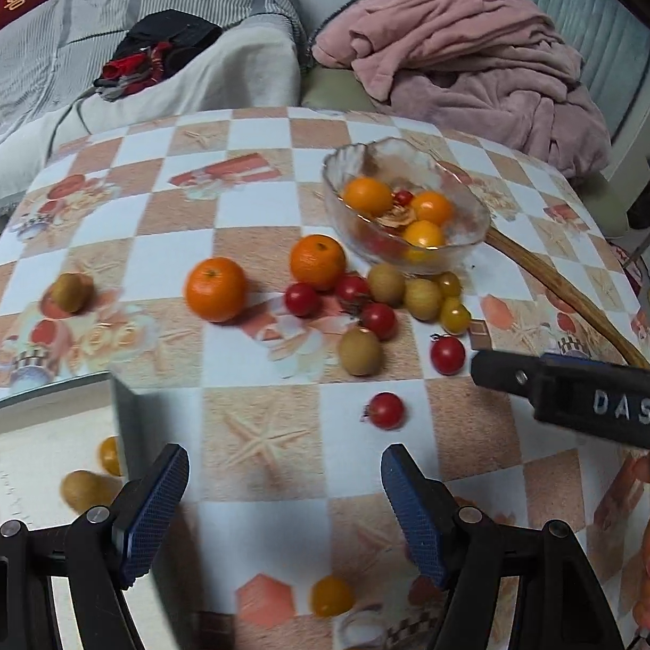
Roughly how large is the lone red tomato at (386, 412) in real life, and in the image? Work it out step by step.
Actual size: about 2.0 cm
Endpoints: (376, 427), (398, 396)
Apparent size = sqrt((398 - 376)^2 + (427 - 396)^2) = 38 px
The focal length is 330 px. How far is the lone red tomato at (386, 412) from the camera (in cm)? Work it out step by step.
Depth = focal length * actual size / apparent size = 330 * 2.0 / 38 = 17.4 cm
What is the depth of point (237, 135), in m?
0.29
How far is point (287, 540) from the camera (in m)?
0.15
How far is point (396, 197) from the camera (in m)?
0.23
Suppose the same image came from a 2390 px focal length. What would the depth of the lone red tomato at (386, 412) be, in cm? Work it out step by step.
Depth = focal length * actual size / apparent size = 2390 * 2.0 / 38 = 125.8 cm
